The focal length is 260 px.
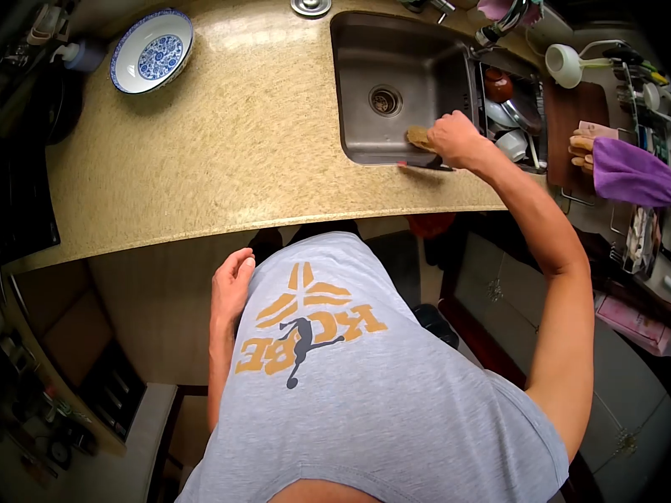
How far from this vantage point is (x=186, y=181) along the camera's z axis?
0.474 meters

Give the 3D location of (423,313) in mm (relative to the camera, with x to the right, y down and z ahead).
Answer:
(553, 380, 1514)

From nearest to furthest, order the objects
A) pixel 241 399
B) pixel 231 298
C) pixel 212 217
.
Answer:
pixel 241 399
pixel 231 298
pixel 212 217

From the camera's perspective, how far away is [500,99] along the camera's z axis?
1.721 feet

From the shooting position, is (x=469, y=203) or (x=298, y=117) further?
(x=469, y=203)

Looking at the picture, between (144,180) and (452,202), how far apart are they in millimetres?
729

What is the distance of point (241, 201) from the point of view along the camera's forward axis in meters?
0.514

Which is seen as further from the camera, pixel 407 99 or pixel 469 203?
pixel 407 99

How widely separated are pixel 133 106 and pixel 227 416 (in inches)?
24.56

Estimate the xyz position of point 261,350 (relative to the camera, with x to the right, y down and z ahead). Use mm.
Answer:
(-89, 120, 289)

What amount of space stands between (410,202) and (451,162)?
231 millimetres

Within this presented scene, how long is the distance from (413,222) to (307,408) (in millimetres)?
1073

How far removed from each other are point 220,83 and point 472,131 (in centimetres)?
47.3

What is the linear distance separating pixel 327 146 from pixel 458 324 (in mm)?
1421

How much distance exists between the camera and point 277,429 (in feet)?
0.595

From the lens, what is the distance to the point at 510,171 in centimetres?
27.9

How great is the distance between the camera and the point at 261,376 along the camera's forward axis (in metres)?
0.251

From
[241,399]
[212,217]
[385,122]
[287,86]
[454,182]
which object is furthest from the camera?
[385,122]

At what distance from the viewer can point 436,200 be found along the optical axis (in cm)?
58.2

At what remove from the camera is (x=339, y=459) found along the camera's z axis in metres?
0.143

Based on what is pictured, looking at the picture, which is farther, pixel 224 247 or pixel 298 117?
pixel 224 247

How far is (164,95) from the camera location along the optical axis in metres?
0.386

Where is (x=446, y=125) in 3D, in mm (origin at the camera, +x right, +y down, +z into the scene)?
(176, -196, 342)
